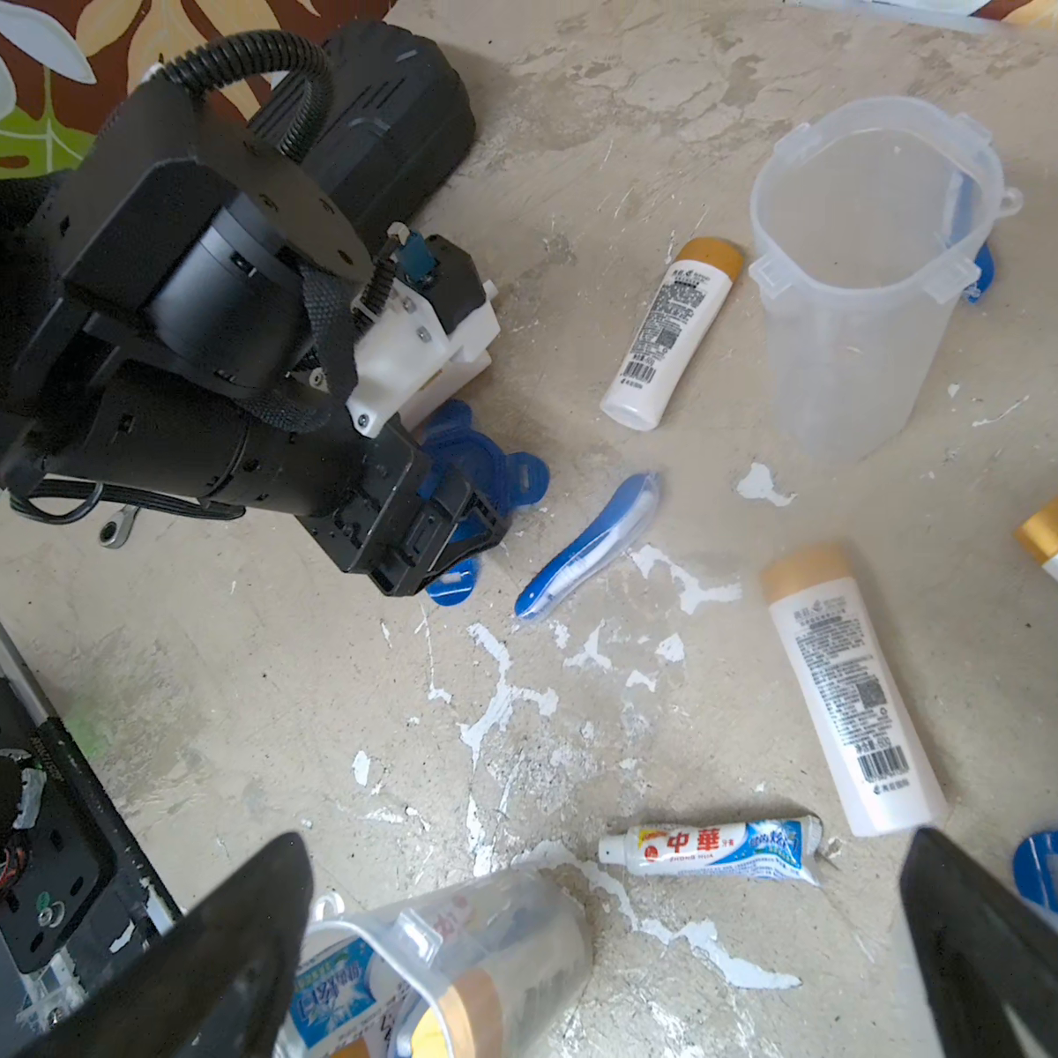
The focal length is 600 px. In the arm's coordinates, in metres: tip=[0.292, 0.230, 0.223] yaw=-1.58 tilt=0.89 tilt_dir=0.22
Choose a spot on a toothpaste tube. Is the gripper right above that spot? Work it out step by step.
Toothpaste tube: at (749, 850)
Going straight down, the gripper lands at: (720, 821)
Offset right in the picture ≈ 0.011 m
Offset up in the picture ≈ -0.010 m
Picture right, in the arm's axes = (cos(yaw), sin(yaw)) = (cos(-1.58), sin(-1.58)) = (-0.009, -1.000)
Picture up, in the arm's axes = (-sin(yaw), cos(yaw)) = (1.000, -0.009)
Move = offset right × picture right + offset up × picture up = 0.011 × (-0.009, -1.000) + (-0.010) × (1.000, -0.009) = (-0.010, -0.011) m
Goal = tip + move = (0.292, 0.230) + (-0.010, -0.011) = (0.282, 0.219) m
Length of the move = √((-0.010)² + (-0.011)²) = 0.015 m
Lined up (within 0.02 m)? 0.015 < 0.02, so yes
